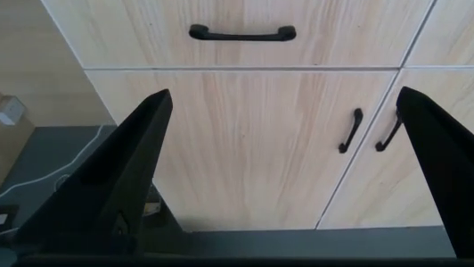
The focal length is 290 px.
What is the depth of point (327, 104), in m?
0.522
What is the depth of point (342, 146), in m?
0.597
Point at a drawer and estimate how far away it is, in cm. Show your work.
Position in the image: (125, 20)
Endpoints: (57, 23), (420, 23)
Size in the image = 420 - 57 = 363 px
Real size ~ 46.5 cm
Distance from the camera = focal length * real size / size in the image = 290 * 46.5 / 363 = 37.1 cm
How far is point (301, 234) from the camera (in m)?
1.015
